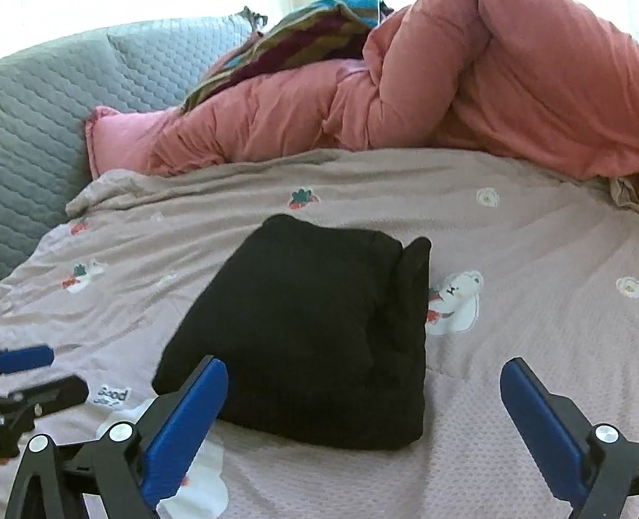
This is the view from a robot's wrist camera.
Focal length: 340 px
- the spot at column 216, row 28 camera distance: 53.5 inches
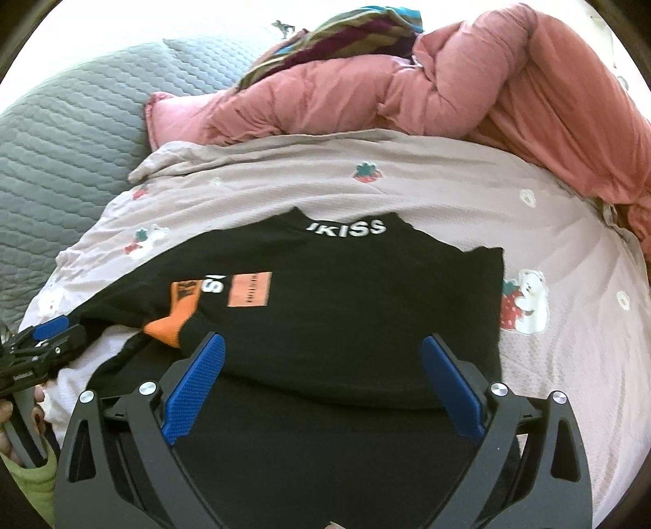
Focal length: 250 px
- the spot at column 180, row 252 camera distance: 12.2 inches
